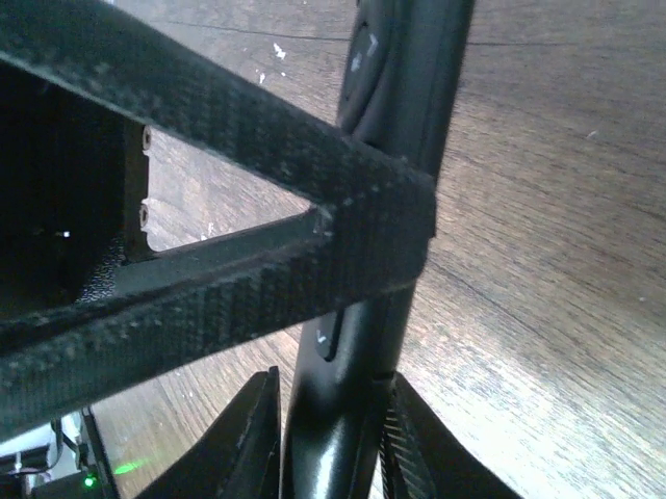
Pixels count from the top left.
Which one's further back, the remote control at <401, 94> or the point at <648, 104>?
The point at <648, 104>.
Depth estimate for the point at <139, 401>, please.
39.0 cm.
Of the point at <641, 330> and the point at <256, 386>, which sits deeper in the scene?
The point at <641, 330>.
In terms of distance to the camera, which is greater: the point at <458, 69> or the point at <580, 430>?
The point at <580, 430>.
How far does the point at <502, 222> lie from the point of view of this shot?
13.4 cm.
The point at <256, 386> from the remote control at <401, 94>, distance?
6.1 cm.
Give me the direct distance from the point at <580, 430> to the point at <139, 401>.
38.8 cm.
